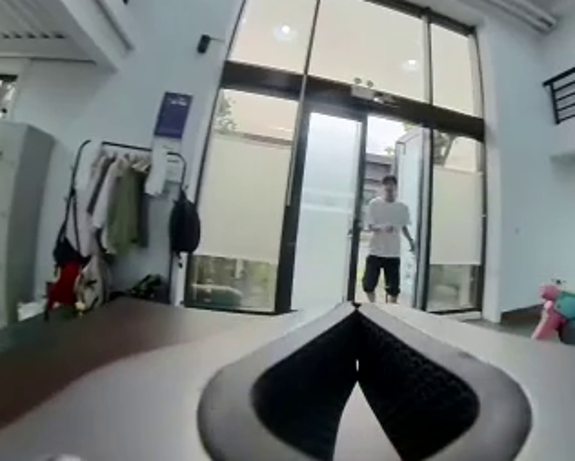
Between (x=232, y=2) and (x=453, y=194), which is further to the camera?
(x=453, y=194)

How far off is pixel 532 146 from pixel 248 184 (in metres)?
3.80

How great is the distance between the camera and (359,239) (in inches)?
114.15

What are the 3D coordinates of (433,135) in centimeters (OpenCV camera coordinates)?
(178.7, -114.0, 291.7)

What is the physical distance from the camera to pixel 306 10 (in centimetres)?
273.8

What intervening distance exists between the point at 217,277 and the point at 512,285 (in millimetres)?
3464

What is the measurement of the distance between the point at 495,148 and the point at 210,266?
3.66 meters

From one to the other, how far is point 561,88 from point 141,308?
5277mm

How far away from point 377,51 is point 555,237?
3.70m

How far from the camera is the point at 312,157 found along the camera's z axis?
2.85 meters

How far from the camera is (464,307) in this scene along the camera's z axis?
3.12 metres

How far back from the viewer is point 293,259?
2.86 m

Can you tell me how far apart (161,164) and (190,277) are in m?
1.17

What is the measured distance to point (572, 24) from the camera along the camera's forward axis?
1.95 m

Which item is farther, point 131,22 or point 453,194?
point 453,194

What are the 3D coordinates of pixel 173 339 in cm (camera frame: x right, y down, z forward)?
(-28.5, 27.3, 69.0)

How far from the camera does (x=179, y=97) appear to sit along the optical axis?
240.5 cm

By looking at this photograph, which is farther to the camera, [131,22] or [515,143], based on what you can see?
[515,143]

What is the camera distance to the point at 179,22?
7.753ft

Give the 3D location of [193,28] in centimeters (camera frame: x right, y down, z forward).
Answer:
(-107.8, -199.8, 238.6)

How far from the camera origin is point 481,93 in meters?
2.88
